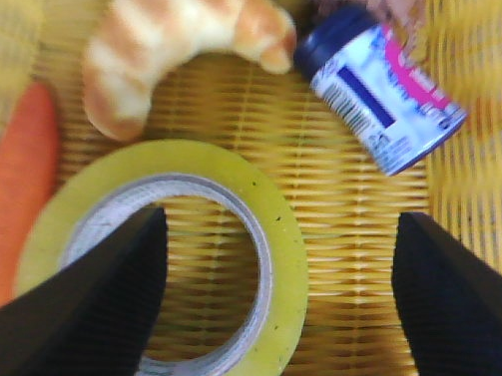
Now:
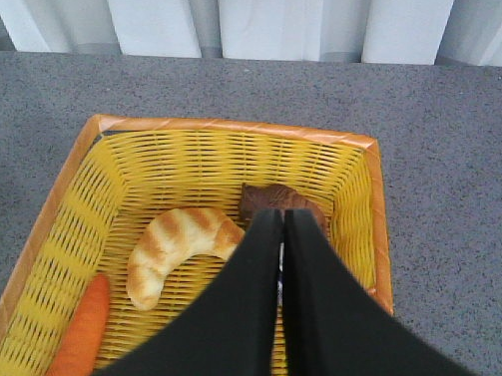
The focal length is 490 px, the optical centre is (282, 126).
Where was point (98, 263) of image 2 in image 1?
[32, 64]
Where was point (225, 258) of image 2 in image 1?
[253, 58]
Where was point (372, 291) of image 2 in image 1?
out of view
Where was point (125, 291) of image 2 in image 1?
[83, 111]
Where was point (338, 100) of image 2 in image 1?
out of view
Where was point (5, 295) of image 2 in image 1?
out of view
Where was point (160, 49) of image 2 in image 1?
out of view
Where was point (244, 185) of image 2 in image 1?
out of view
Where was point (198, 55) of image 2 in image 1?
out of view
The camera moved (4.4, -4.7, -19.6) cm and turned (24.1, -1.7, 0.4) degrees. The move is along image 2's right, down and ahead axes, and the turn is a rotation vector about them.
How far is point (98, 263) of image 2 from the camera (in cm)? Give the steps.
In image 1: (32, 64)
Lens distortion: small
Without the rotation = (32, 64) rotated by (-24.1, 1.7, -0.4) degrees = (42, 276)
Shift in x = 42 - 98 = -56 px
Pixels from centre = 42 - 282 = -240 px
Depth = (focal length * move right - pixels from centre * move ahead) / shift = (490 * 4.4 - (-240) * (-19.6)) / (-56) = (2156 - 4704) / (-56) = -2548 / (-56) = 45.5 cm
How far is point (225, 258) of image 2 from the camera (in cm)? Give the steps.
In image 1: (253, 58)
Lens distortion: small
Without the rotation = (253, 58) rotated by (-24.1, 1.7, -0.4) degrees = (267, 268)
Shift in x = 267 - 225 = 42 px
Pixels from centre = 267 - 282 = -15 px
Depth = (focal length * move right - pixels from centre * move ahead) / shift = (490 * 4.4 - (-15) * (-19.6)) / 42 = (2156 - 294) / 42 = 1862 / 42 = 44.3 cm
